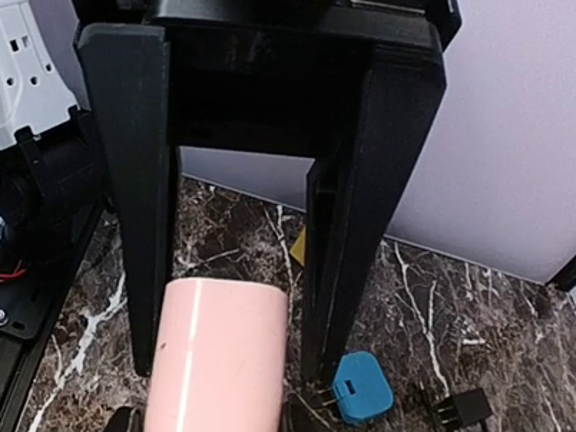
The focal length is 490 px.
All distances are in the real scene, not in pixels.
Input: How far are the point at column 98, row 168 and the point at column 390, row 383 from each other?
Output: My estimate is 0.348 meters.
Input: How far is the point at column 556, row 250 from where the picture was taken?
Output: Roughly 0.730 meters from the viewpoint.
Input: In three-dimensional space, how far apart are the point at column 76, row 220 and the point at column 334, row 220?
Output: They're about 0.408 meters apart.
